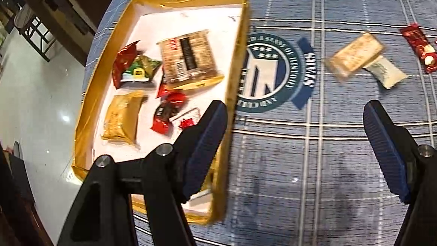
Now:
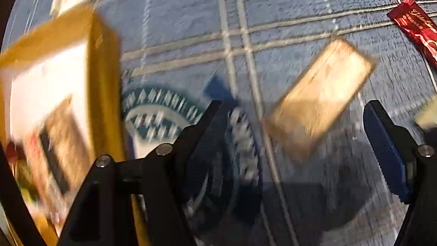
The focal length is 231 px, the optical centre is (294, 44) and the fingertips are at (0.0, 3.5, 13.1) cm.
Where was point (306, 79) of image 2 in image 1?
[349, 46]
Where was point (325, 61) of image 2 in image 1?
[359, 41]
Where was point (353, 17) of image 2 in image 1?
[379, 27]
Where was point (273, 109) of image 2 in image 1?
[330, 56]
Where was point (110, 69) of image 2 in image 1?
[247, 21]
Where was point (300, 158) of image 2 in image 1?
[340, 79]
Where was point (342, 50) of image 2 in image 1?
[369, 37]
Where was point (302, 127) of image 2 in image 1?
[343, 65]
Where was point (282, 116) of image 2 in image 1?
[334, 59]
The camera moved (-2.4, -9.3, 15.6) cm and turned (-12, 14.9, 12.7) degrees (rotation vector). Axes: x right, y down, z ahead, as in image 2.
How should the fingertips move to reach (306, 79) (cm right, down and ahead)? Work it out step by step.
Match in image 1: (349, 46)
Lens distortion: small
With the camera's turn undone = (349, 46) rotated by (12, -14.9, -12.7) degrees = (282, -8)
Parallax in y = -8 − 79 = -87 px
Pixels from centre = -8 − 44 = -52 px
Depth = (focal length × move down − pixels from centre × move ahead) / parallax = (231 × (-9.3) − (-52) × 15.6) / (-87) = (-2148.3 − (-811.2)) / (-87) = -1337.1 / (-87) = 15.4 cm
Right of the camera = (x − centre x) × depth / focal length = (306 − 294) × 15.4 / 231 = 0.8 cm
Down from the camera = (y − centre y) × depth / focal length = (79 − 44) × 15.4 / 231 = 2.3 cm
From the fingertips = (right, down, depth) − fingertips = (0.8, 2.3, 15.4) − (0.0, 3.5, 13.1) = (0.8, -1.2, 2.3) cm
Would the fingertips close on that exact spot? no
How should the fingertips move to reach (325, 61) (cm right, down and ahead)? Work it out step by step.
Match in image 1: (359, 41)
Lens distortion: small
With the camera's turn undone = (359, 41) rotated by (12, -14.9, -12.7) degrees = (291, -15)
Parallax in y = -15 − 61 = -76 px
Pixels from centre = -15 − 44 = -59 px
Depth = (focal length × move down − pixels from centre × move ahead) / parallax = (231 × (-9.3) − (-59) × 15.6) / (-76) = (-2148.3 − (-920.4)) / (-76) = -1227.9 / (-76) = 16.2 cm
Right of the camera = (x − centre x) × depth / focal length = (325 − 294) × 16.2 / 231 = 2.2 cm
Down from the camera = (y − centre y) × depth / focal length = (61 − 44) × 16.2 / 231 = 1.2 cm
From the fingertips = (right, down, depth) − fingertips = (2.2, 1.2, 16.2) − (0.0, 3.5, 13.1) = (2.2, -2.3, 3.1) cm
Would the fingertips close on that exact spot? no
